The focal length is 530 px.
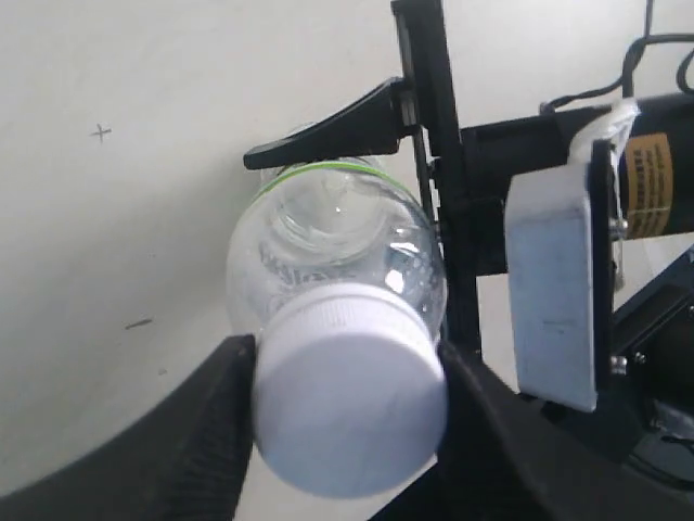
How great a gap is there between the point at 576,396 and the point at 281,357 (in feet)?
0.394

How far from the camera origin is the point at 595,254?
0.162m

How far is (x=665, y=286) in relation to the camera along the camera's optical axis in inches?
20.14

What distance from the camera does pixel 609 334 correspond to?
17.2 centimetres

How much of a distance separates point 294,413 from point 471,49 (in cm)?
35.6

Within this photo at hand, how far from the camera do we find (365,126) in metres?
0.232

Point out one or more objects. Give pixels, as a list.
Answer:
- bottle cap [349, 396]

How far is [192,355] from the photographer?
336 mm

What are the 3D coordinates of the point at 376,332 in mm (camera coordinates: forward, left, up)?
(106, -6, -19)

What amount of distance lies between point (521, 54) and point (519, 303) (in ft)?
0.957

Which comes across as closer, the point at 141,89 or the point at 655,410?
the point at 141,89

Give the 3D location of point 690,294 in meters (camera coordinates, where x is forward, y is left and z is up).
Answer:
(0.512, -0.327, -0.055)

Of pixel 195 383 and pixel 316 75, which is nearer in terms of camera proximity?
pixel 195 383

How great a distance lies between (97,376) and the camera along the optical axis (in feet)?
1.029

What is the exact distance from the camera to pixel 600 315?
17.0cm

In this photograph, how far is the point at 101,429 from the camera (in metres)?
0.319

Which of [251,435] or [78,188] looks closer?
[251,435]

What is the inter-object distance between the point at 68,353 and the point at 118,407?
4.5 centimetres
